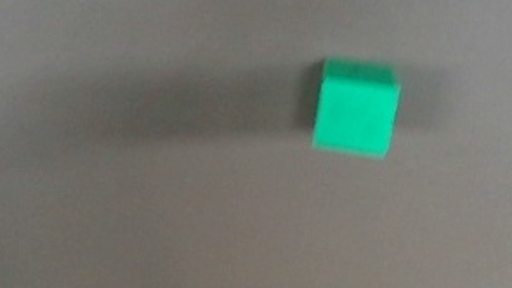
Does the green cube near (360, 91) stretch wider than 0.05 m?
Nope
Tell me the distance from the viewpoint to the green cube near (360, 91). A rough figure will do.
0.33 m
